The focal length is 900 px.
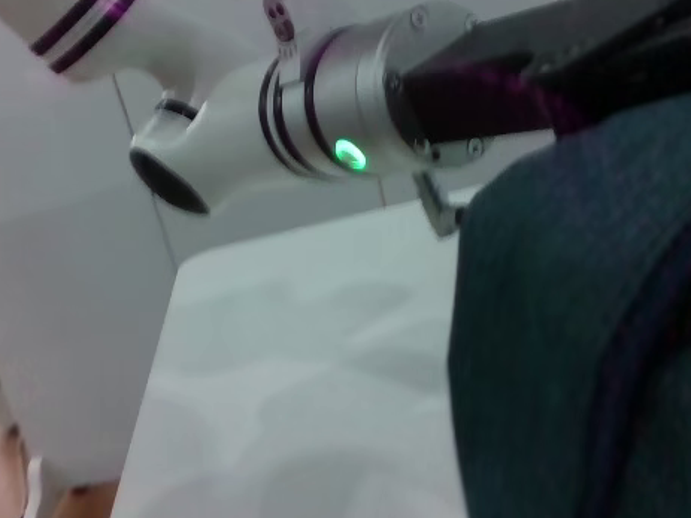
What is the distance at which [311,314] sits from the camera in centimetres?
55.1

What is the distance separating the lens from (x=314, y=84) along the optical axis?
0.357 meters

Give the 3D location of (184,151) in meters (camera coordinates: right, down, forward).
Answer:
(-0.077, -0.051, 0.429)

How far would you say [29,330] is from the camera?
5.251 ft

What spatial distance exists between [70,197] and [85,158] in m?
0.074

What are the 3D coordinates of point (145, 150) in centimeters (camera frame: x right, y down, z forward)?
(-9.8, -5.4, 44.4)

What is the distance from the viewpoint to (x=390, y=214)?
66.4 cm

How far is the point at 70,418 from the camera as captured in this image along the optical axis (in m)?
1.671

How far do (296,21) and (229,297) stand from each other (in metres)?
0.260

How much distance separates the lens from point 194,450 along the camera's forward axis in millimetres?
447

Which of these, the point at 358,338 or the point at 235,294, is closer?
the point at 358,338

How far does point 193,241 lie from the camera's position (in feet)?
5.033

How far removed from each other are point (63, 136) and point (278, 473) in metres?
1.166

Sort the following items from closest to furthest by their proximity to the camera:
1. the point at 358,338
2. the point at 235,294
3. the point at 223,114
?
the point at 223,114
the point at 358,338
the point at 235,294

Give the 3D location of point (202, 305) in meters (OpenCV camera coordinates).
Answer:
(-0.095, 0.031, 0.600)

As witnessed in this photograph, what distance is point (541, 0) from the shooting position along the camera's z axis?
4.469ft

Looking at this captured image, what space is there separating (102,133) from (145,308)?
31.7 cm

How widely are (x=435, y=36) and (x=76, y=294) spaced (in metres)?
1.347

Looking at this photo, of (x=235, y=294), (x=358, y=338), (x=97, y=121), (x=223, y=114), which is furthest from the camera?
(x=97, y=121)

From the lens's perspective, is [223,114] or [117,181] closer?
[223,114]

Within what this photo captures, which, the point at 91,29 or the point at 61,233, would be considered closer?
the point at 91,29

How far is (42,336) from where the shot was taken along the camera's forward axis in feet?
5.267

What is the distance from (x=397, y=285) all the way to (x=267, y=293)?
0.296ft
